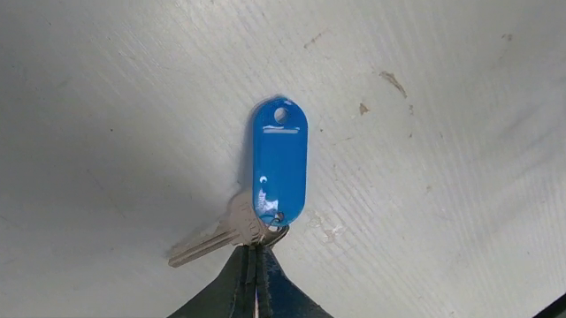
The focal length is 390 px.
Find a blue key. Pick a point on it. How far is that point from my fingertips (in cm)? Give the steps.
Where the fingertips would meet: pixel (256, 255), depth ≈ 14.9 cm
Blue key: pixel (279, 122), depth ≈ 14.4 cm
Ahead = object depth − fingertip depth = 14.4 − 14.9 = -0.5 cm
Right of the fingertips ≈ 0.9 cm
Down from the fingertips ≈ -5.0 cm
Total distance = √(ahead² + right² + down²) = √((-0.5)² + 0.9² + (-5.0)²) = 5.1 cm
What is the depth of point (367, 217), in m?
0.19
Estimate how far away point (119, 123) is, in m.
0.13
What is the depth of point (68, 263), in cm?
15.3
